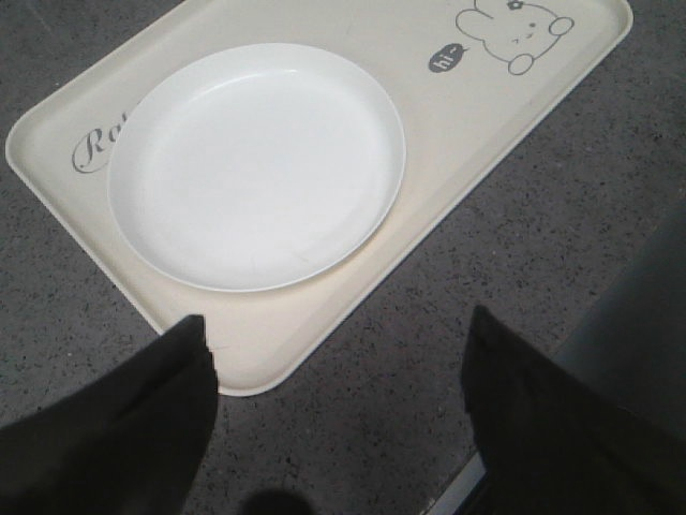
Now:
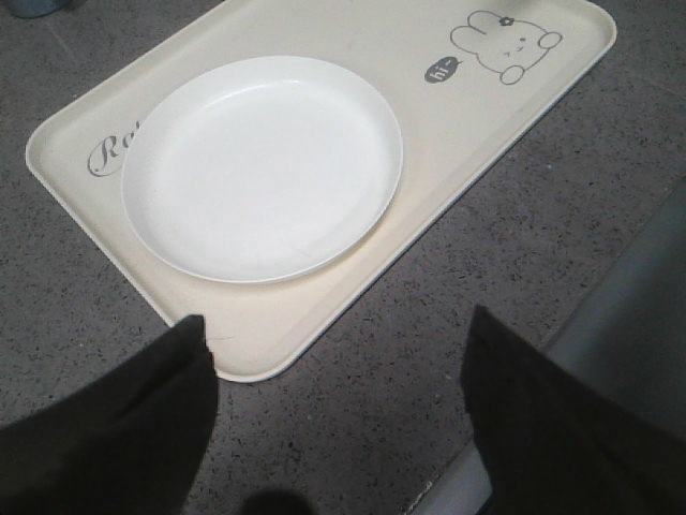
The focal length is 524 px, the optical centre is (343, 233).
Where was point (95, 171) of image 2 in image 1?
[80, 167]
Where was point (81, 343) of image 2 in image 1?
[70, 353]
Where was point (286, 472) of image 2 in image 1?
[285, 492]
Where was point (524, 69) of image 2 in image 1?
[534, 58]
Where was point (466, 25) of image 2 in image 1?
[473, 8]
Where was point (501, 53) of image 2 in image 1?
[509, 39]
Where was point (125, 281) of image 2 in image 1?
[114, 287]
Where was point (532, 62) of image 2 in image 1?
[542, 50]
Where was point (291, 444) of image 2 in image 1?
[288, 459]
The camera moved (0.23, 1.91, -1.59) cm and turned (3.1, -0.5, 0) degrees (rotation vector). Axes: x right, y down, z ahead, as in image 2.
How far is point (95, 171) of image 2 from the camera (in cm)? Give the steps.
In image 1: (80, 167)
Lens distortion: small
Without the rotation = (80, 167) rotated by (-3.1, 0.5, 0) degrees = (87, 196)
Parallax in y = 196 - 171 = 25 px
Pixels from centre = 196 - 233 = -37 px
Depth = (focal length * move down - pixels from centre * move ahead) / parallax = (524 * 1.91 - (-37) * (-1.59)) / 25 = (1000.84 - 58.83) / 25 = 942.01 / 25 = 37.7 cm
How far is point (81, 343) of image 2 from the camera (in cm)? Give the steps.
In image 1: (70, 353)
Lens distortion: small
Without the rotation = (70, 353) rotated by (-3.1, 0.5, 0) degrees = (72, 383)
Parallax in y = 383 - 343 = 40 px
Pixels from centre = 383 - 233 = 150 px
Depth = (focal length * move down - pixels from centre * move ahead) / parallax = (524 * 1.91 - 150 * (-1.59)) / 40 = (1000.84 - (-238.5)) / 40 = 1239.34 / 40 = 31.0 cm
